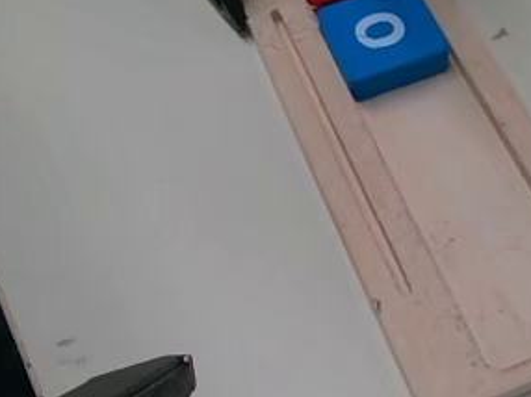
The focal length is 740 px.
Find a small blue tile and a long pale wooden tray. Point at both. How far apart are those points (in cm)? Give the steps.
Small blue tile: at (387, 41), depth ~ 22.4 cm
Long pale wooden tray: at (498, 286), depth ~ 20.0 cm
Difference in the image plane ~ 8.2 cm
Depth difference = 22.4 - 20.0 = 2.4 cm
Total distance = sqrt(difference in the image plane**2 + depth difference**2) = sqrt(8.2**2 + 2.4**2) = 8.5 cm
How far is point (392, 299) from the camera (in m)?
0.199
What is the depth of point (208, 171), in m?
0.219
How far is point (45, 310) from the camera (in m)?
0.202
